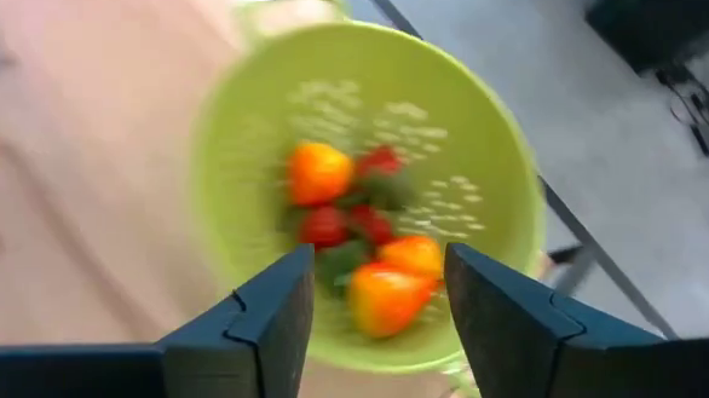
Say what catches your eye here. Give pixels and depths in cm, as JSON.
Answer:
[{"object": "green colander", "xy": [365, 188], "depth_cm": 20.1}]

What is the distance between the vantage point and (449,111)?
0.21 m

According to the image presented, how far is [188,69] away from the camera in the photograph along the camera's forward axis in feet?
1.27

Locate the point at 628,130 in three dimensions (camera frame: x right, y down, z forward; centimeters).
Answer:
(138.7, -34.9, 198.7)

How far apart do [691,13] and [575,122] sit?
2.317 ft

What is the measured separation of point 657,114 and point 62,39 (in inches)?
102.57

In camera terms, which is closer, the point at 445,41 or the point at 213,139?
the point at 213,139

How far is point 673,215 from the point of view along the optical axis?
186.1 cm

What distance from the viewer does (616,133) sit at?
1.95 metres

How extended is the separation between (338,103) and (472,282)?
145mm

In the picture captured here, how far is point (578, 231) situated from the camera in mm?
1645

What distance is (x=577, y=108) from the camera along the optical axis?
1927 mm

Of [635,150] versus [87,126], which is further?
[635,150]

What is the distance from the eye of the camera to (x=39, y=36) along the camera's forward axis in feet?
1.16

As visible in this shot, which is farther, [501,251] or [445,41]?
[445,41]

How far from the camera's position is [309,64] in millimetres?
187

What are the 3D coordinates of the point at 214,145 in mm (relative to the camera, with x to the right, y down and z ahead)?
(-54, -21, 152)

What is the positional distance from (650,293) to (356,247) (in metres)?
1.94
